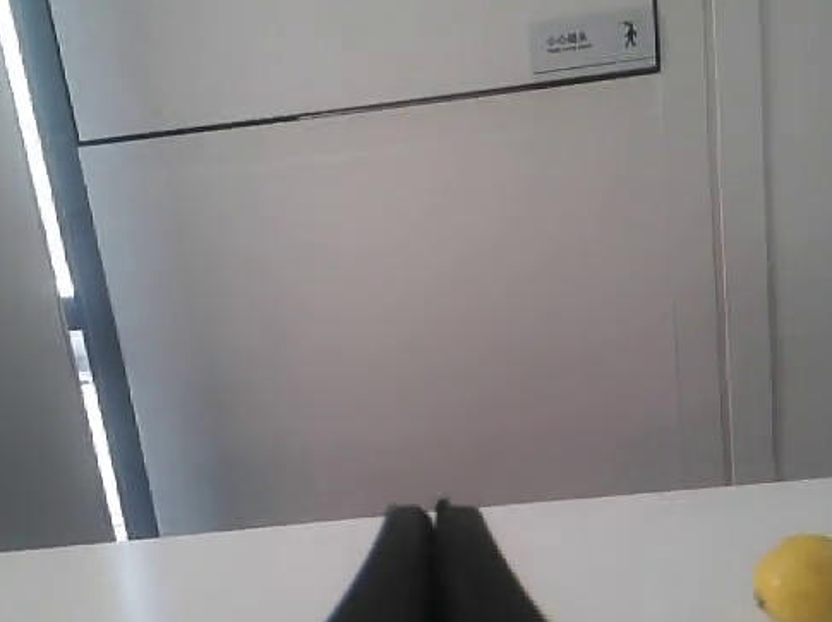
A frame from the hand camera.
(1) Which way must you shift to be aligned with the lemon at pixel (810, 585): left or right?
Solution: Right.
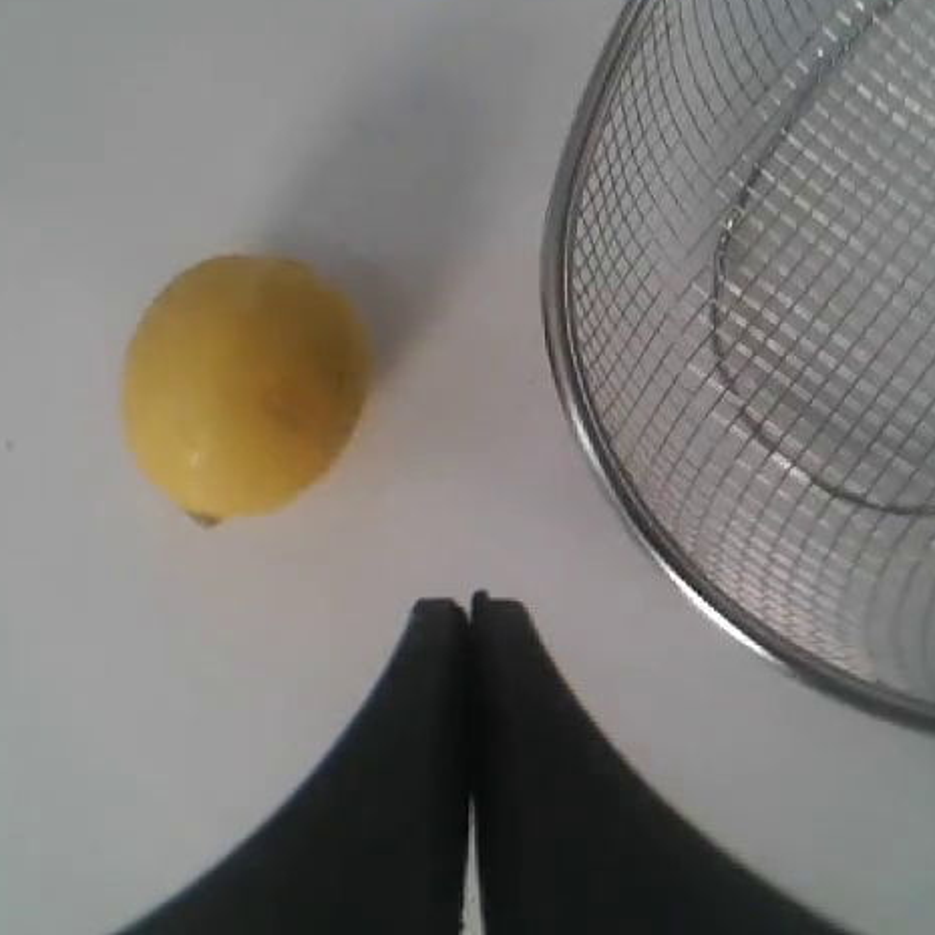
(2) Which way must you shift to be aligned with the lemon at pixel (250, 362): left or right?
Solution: Left.
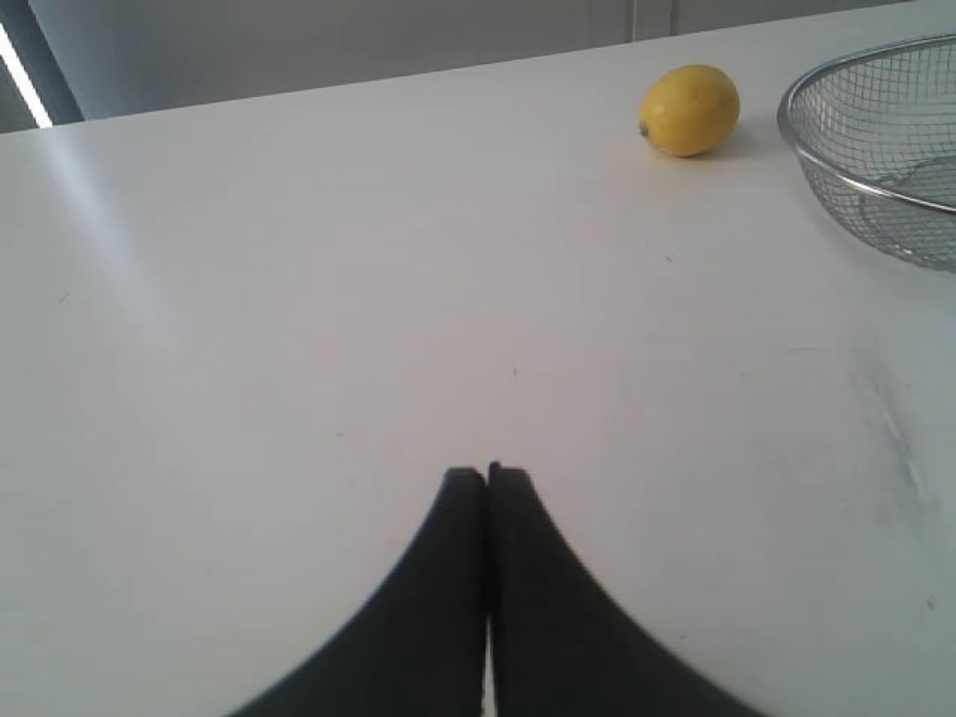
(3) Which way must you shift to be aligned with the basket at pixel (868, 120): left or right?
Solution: Right.
